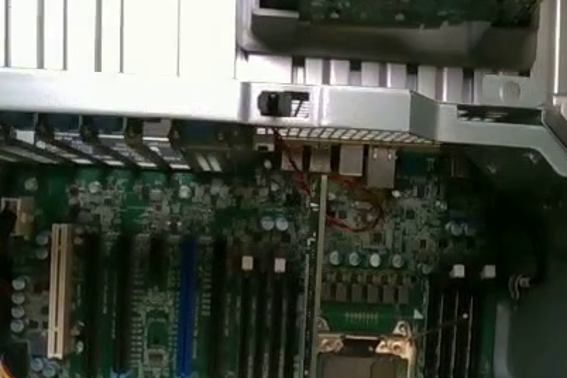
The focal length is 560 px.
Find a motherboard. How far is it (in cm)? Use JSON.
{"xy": [164, 315], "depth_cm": 36.8}
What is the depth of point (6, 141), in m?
0.267
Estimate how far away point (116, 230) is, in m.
0.366
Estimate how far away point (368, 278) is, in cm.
36.9
